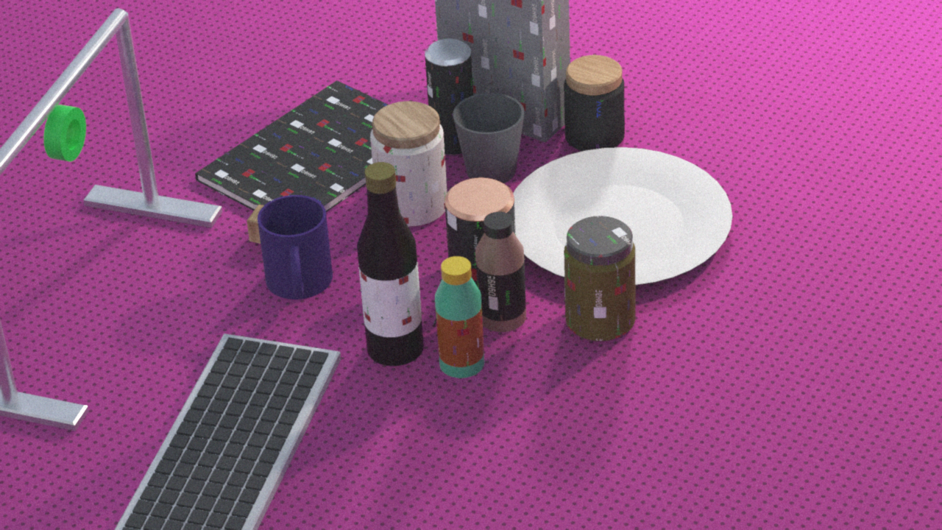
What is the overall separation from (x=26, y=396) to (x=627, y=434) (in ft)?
2.031

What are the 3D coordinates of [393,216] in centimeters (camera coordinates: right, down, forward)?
(-7.7, -4.8, 221.6)

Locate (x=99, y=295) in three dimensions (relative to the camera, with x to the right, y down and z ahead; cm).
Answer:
(-40.6, 3.3, 242.9)

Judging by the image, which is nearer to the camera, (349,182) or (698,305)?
(698,305)

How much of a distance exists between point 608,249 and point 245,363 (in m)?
0.394

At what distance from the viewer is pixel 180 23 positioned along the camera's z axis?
2.853m

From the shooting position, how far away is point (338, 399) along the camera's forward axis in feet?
7.481

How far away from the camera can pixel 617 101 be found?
8.378 feet

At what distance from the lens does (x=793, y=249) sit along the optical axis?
95.94 inches

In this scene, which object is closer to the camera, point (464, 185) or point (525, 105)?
point (464, 185)

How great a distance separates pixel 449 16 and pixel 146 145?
0.387 m

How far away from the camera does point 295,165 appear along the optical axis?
2582 mm

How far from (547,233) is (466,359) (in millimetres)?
244

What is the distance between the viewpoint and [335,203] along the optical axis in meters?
2.537

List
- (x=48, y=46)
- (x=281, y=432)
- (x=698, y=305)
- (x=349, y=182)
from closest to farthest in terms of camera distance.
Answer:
1. (x=281, y=432)
2. (x=698, y=305)
3. (x=349, y=182)
4. (x=48, y=46)

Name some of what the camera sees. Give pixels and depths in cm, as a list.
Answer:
- plate (631, 192): 252.4 cm
- jar (413, 158): 243.3 cm

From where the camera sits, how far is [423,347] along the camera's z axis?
2336mm

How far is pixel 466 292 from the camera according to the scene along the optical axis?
223.8 cm
